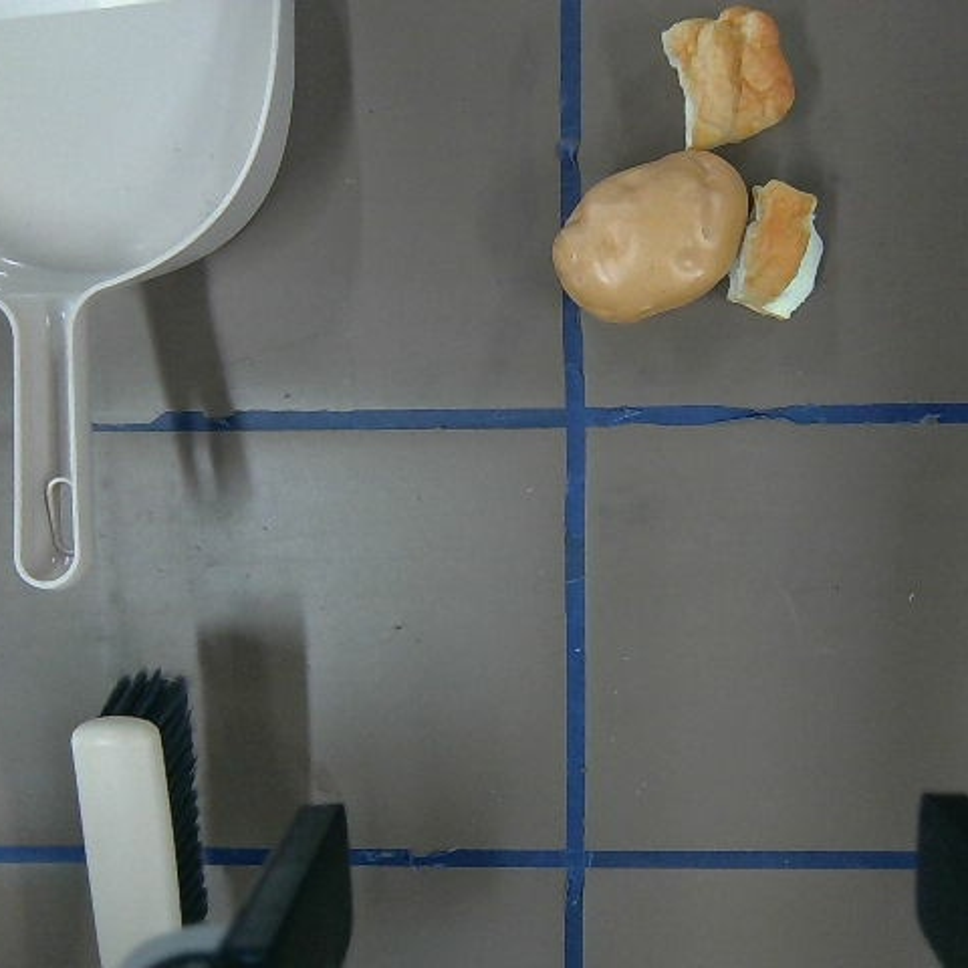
Camera's-eye view: which sideways move, left or right, would carry the gripper clear of the brush handle @ (119, 771)?

right

Suppose another picture is butted against this photo's left edge. Is the dustpan handle @ (53, 422) nearer that shared border than the opposite edge?

yes

Fill the blank with right or left so the sentence is incorrect for the camera view: 'The gripper is not to the ___ of the brush handle @ (119, 771).'

right

